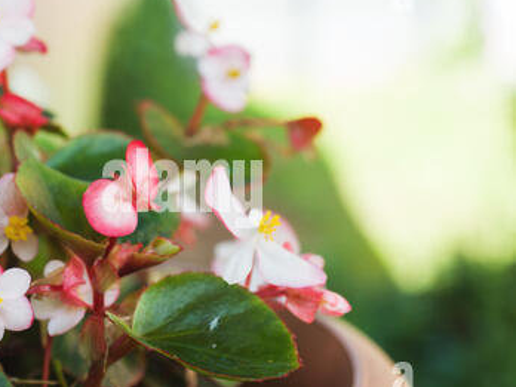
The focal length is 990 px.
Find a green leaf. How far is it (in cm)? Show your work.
Pixel: (212, 328)
Opposite edges: (111, 315), (297, 356)
Span in the image = √((297 - 111)² + (356 - 315)²) = 190 px
Real span ≈ 5.1 cm
Depth = focal length · real span / span in the image = 990 · 5.1 / 190 = 26.6 cm
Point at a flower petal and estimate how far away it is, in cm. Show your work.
Pixel: (285, 266)
Opposite edges: (257, 252), (322, 283)
Span in the image = √((322 - 257)² + (283 - 252)²) = 72 px
Real span ≈ 2.0 cm
Depth = focal length · real span / span in the image = 990 · 2.0 / 72 = 27.5 cm
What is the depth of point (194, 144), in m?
0.346
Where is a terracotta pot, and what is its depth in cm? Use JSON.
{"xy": [331, 375], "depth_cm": 34.4}
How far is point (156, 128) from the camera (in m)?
0.347
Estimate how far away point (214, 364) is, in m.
0.257
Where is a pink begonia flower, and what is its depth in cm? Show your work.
Pixel: (254, 242)
Opposite edges: (206, 183), (297, 286)
Span in the image = √((297 - 206)² + (286 - 183)²) = 137 px
Real span ≈ 3.8 cm
Depth = focal length · real span / span in the image = 990 · 3.8 / 137 = 27.5 cm
